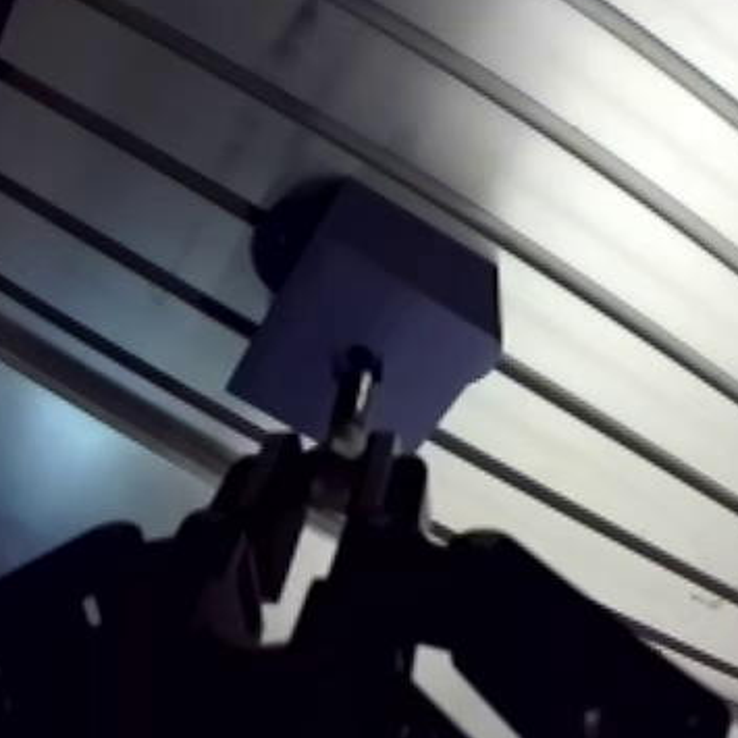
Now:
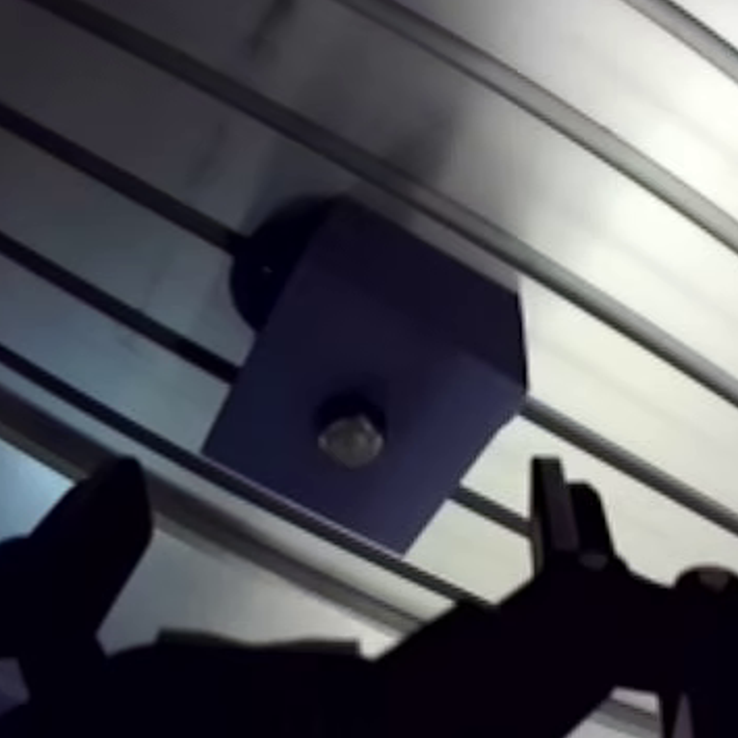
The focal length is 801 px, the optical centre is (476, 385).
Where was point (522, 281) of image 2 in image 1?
[501, 254]
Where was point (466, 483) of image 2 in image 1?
[446, 427]
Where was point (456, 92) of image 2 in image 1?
[451, 95]
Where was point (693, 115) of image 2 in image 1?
[652, 118]
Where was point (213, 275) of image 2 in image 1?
[236, 243]
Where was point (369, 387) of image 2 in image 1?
[371, 340]
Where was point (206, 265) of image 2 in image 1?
[231, 234]
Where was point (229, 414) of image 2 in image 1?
[249, 365]
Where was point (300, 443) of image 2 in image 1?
[312, 390]
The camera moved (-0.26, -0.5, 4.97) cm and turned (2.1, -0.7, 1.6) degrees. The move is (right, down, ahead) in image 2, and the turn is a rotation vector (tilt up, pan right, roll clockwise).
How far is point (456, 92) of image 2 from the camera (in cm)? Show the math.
In image 1: (451, 95)
Lens distortion: too large to triangulate
Estimated depth: about 25.4 cm
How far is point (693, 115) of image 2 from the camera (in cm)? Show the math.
In image 1: (652, 118)
Lens distortion: too large to triangulate
Estimated depth: about 25.5 cm
